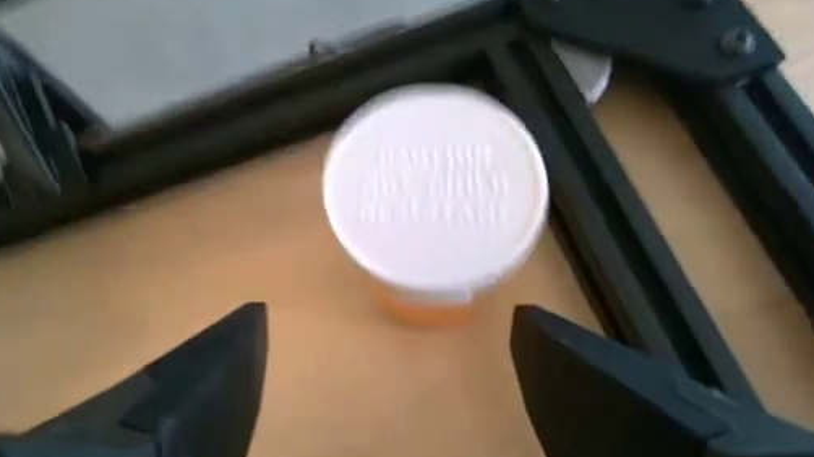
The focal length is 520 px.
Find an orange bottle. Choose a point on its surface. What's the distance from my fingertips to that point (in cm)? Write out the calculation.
Where the fingertips would meet: at (390, 327), depth ~ 10.9 cm
Orange bottle: at (436, 201), depth ~ 10.6 cm
Ahead = object depth - fingertip depth = 10.6 - 10.9 = -0.3 cm
Right of the fingertips ~ 0.9 cm
Down from the fingertips ~ -2.6 cm
Distance = sqrt(ahead**2 + right**2 + down**2) = sqrt((-0.3)**2 + 0.9**2 + (-2.6)**2) = 2.8 cm
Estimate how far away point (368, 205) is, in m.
0.107
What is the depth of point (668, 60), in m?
0.156
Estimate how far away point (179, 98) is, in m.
1.118
